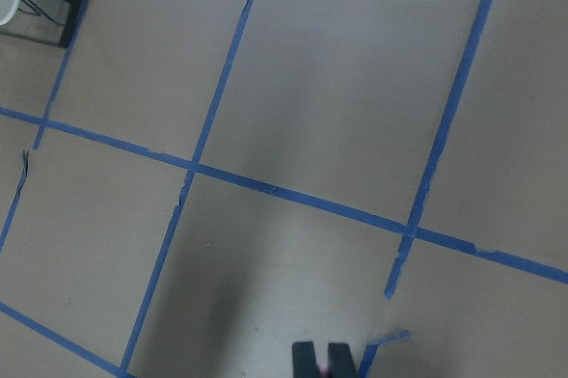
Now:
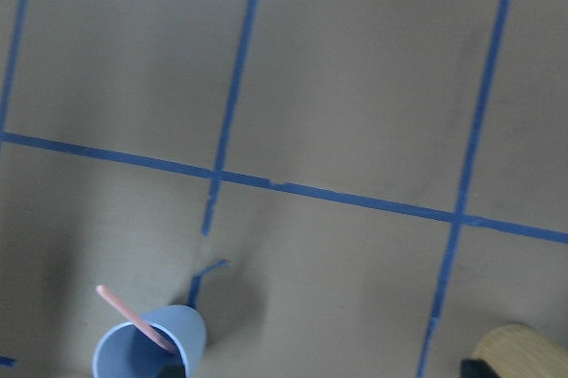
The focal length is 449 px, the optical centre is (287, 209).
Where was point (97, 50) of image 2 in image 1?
[299, 91]
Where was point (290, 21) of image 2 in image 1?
[519, 66]
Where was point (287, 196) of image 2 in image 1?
[496, 266]
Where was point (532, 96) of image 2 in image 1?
out of view
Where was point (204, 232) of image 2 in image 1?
[388, 295]
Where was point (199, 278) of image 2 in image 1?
[375, 347]
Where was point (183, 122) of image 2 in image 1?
[379, 170]
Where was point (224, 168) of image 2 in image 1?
[419, 224]
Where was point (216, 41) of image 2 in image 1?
[427, 86]
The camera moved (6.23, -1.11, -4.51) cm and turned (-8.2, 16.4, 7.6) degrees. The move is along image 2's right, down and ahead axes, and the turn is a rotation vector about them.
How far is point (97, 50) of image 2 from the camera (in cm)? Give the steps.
Match in image 1: (299, 91)
Lens distortion: small
Corrected for the turn = (299, 91) rotated by (8.2, -16.4, -7.6) degrees = (143, 21)
Shift in x = 143 − 97 = 46 px
Pixels from centre = 143 − 287 = -144 px
Depth = (focal length × move right − pixels from centre × move ahead) / shift = (449 × 6.23 − (-144) × (-4.51)) / 46 = (2797.27 − 649.44) / 46 = 2147.83 / 46 = 46.7 cm
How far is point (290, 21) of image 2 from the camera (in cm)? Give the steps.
Match in image 1: (519, 66)
Lens distortion: small
Corrected for the turn = (519, 66) rotated by (8.2, -16.4, -7.6) degrees = (359, -12)
Shift in x = 359 − 290 = 69 px
Pixels from centre = 359 − 287 = 72 px
Depth = (focal length × move right − pixels from centre × move ahead) / shift = (449 × 6.23 − 72 × (-4.51)) / 69 = (2797.27 − (-324.72)) / 69 = 3121.99 / 69 = 45.2 cm
